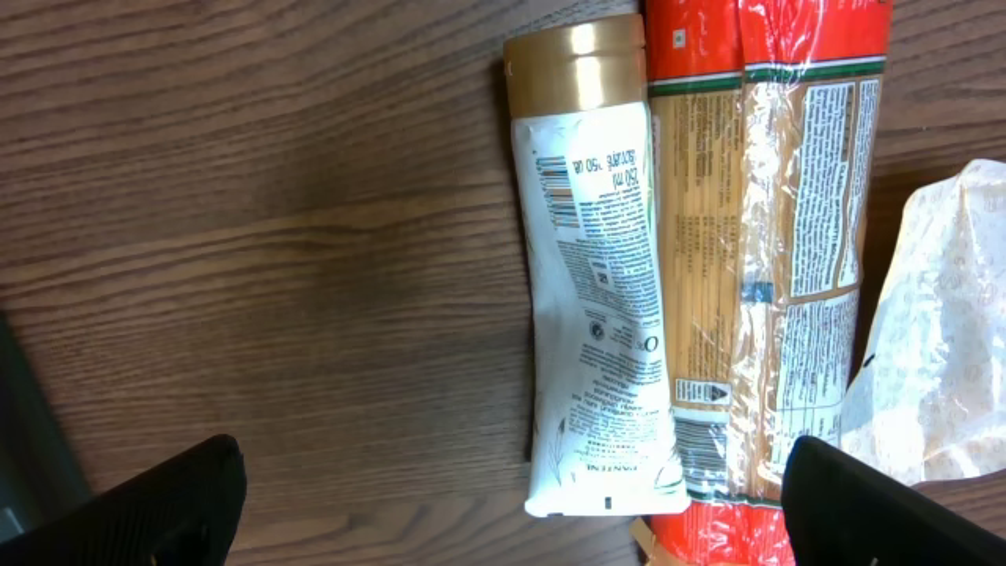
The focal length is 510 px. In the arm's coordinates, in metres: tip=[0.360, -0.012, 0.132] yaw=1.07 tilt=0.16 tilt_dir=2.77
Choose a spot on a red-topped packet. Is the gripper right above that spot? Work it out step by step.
Red-topped packet: pixel (766, 65)
Spot straight below the gripper: (510, 267)
Gap right in the image ~ 0.082 m
Gap up in the image ~ 0.080 m
Image right, in the arm's axes = (cos(yaw), sin(yaw)) = (cos(1.07), sin(1.07)) = (0.480, 0.877)
Image up, in the arm's axes = (-sin(yaw), cos(yaw)) = (-0.877, 0.480)
Move = gap right * image right + gap up * image up = 0.082 * (0.480, 0.877) + 0.080 * (-0.877, 0.480) = (-0.031, 0.110) m
Goal = tip + move = (0.360, -0.012) + (-0.031, 0.110) = (0.329, 0.098) m
Distance to move = sqrt((-0.031)**2 + 0.110**2) = 0.114 m
Lined up (within 0.02 m)? 0.114 >= 0.02, so no
